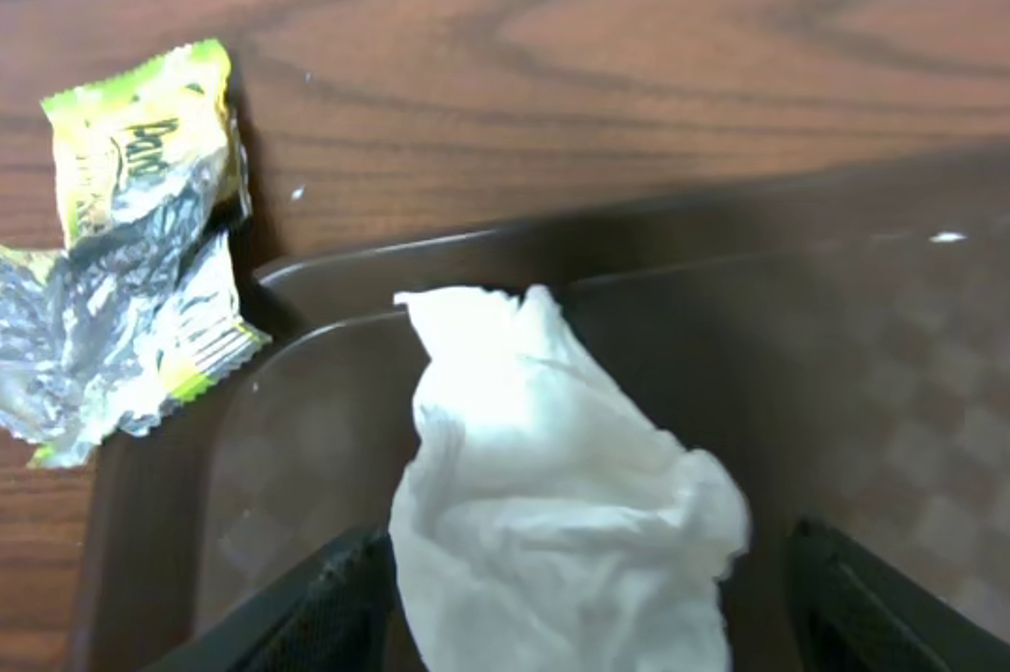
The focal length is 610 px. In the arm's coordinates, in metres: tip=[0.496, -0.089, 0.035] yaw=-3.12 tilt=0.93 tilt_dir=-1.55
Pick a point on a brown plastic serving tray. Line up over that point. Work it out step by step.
Brown plastic serving tray: pixel (962, 410)
Spot straight below the gripper: (584, 564)
Gap right in the picture: about 0.092 m
Gap up in the picture: about 0.038 m
Picture right, in the arm's axes = (cos(yaw), sin(yaw)) = (cos(-3.12), sin(-3.12)) = (-1.000, -0.022)
Picture up, in the arm's axes = (-sin(yaw), cos(yaw)) = (0.022, -1.000)
Move = gap right * picture right + gap up * picture up = 0.092 * (-1.000, -0.022) + 0.038 * (0.022, -1.000) = (-0.091, -0.040) m
Target = tip + move = (0.496, -0.089) + (-0.091, -0.040) = (0.405, -0.129) m
Length of the move = sqrt((-0.091)^2 + (-0.040)^2) = 0.099 m
Lined up before moving (within 0.02 m)? 0.099 >= 0.02, so no
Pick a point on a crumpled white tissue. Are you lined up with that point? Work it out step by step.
Crumpled white tissue: pixel (547, 504)
Spot straight below the gripper: (584, 564)
Gap right in the picture: about -0.007 m
Gap up in the picture: about 0.011 m
Picture right, in the arm's axes = (cos(yaw), sin(yaw)) = (cos(-3.12), sin(-3.12)) = (-1.000, -0.022)
Picture up, in the arm's axes = (-sin(yaw), cos(yaw)) = (0.022, -1.000)
Move = gap right * picture right + gap up * picture up = -0.007 * (-1.000, -0.022) + 0.011 * (0.022, -1.000) = (0.007, -0.011) m
Target = tip + move = (0.496, -0.089) + (0.007, -0.011) = (0.503, -0.100) m
Length of the move = sqrt(0.007^2 + (-0.011)^2) = 0.013 m
Lined up (within 0.02 m)? 0.013 < 0.02, so yes
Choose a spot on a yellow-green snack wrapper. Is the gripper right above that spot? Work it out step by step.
Yellow-green snack wrapper: pixel (124, 241)
Spot straight below the gripper: (584, 564)
Gap right in the picture: about -0.112 m
Gap up in the picture: about 0.073 m
Picture right, in the arm's axes = (cos(yaw), sin(yaw)) = (cos(-3.12), sin(-3.12)) = (-1.000, -0.022)
Picture up, in the arm's axes = (-sin(yaw), cos(yaw)) = (0.022, -1.000)
Move = gap right * picture right + gap up * picture up = -0.112 * (-1.000, -0.022) + 0.073 * (0.022, -1.000) = (0.114, -0.071) m
Target = tip + move = (0.496, -0.089) + (0.114, -0.071) = (0.610, -0.160) m
Length of the move = sqrt(0.114^2 + (-0.071)^2) = 0.134 m
Lined up (within 0.02 m)? 0.134 >= 0.02, so no
